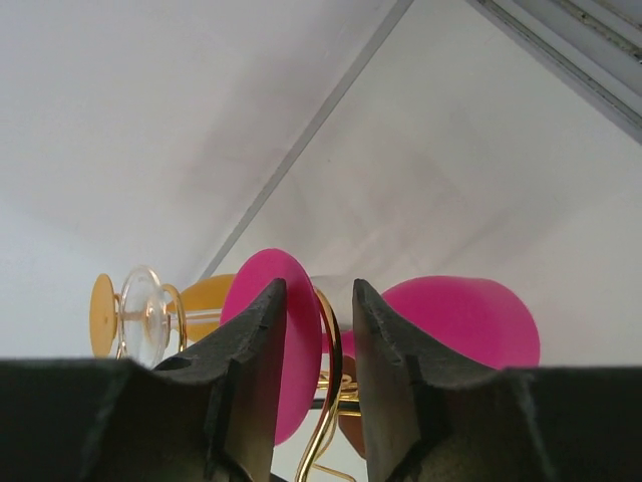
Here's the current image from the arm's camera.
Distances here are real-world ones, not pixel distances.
Measure how far the spot at (164, 32) and the spot at (74, 150) are from each other. approximately 7 inches
What's the additional depth of the spot at (77, 285) compared with the spot at (489, 248)? approximately 10 inches
Where along the depth axis is the spot at (125, 80), counting from the camera? approximately 16 inches
Which is at less depth: the spot at (164, 32) or the spot at (165, 457)? the spot at (165, 457)
